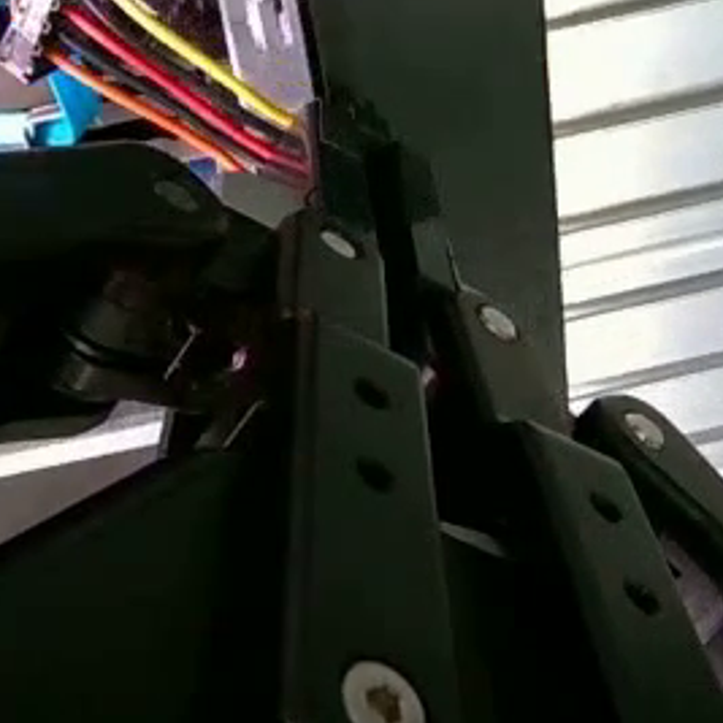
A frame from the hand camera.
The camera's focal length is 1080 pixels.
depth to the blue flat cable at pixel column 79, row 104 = 9.3 inches
